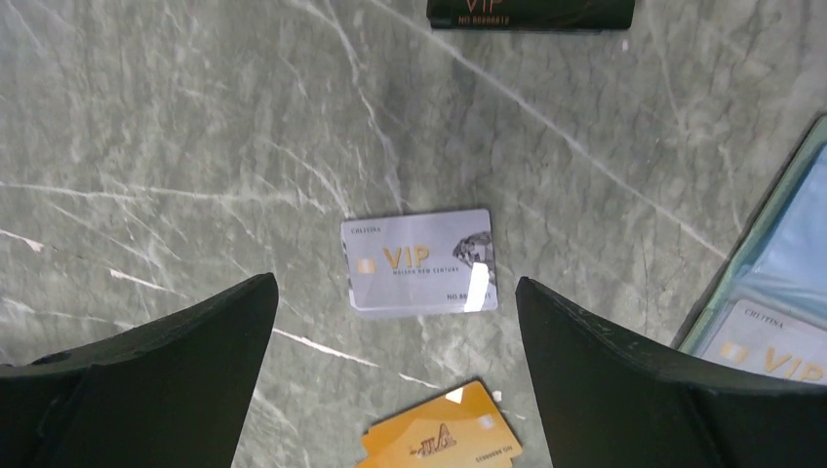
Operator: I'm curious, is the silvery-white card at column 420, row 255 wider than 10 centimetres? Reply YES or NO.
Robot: NO
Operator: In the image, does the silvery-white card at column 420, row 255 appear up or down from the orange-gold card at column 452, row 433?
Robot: up
